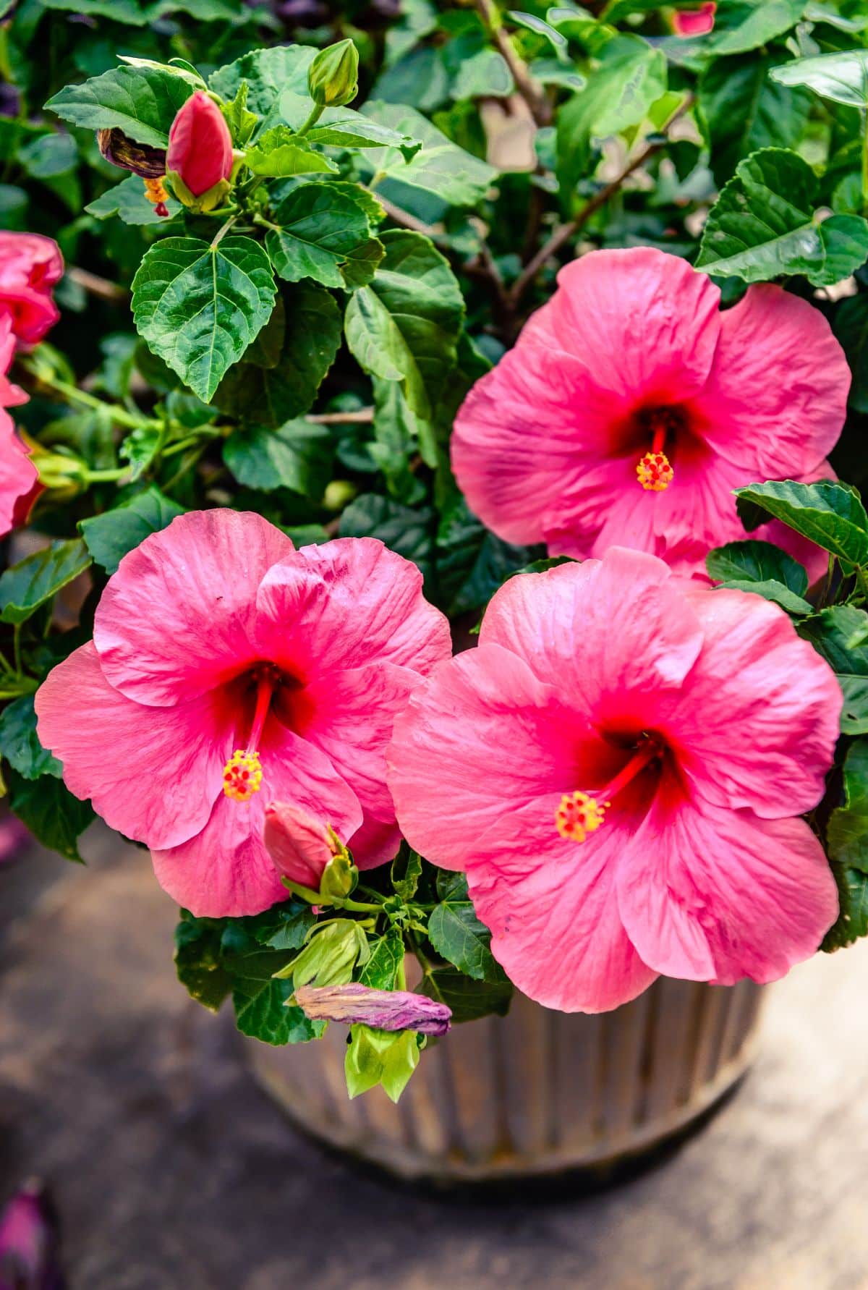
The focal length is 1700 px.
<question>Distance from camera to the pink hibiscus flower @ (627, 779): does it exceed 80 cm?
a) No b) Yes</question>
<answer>a)</answer>
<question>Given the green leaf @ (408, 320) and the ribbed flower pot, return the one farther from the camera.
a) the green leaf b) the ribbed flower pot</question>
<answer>b)</answer>
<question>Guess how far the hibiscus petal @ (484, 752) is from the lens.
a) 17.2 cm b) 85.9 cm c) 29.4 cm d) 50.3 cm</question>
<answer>d)</answer>
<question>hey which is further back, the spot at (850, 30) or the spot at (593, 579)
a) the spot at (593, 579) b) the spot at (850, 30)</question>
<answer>b)</answer>
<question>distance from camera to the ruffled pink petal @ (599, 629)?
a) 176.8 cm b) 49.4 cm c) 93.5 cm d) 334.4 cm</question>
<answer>b)</answer>
